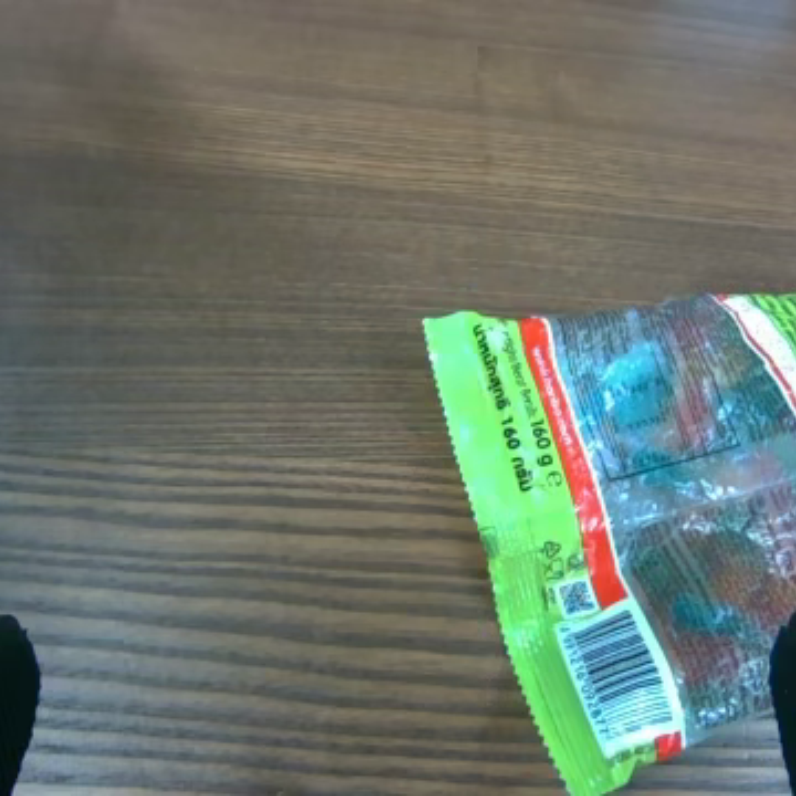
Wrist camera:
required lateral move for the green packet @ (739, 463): right
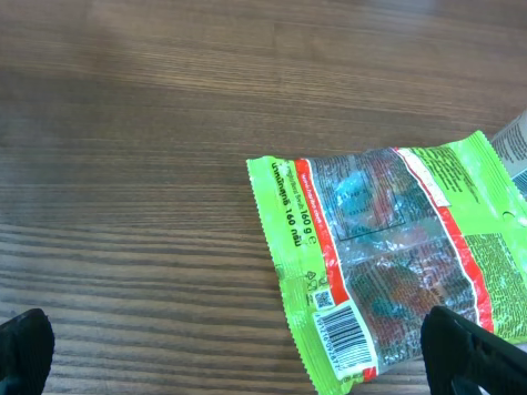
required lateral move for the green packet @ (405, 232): right
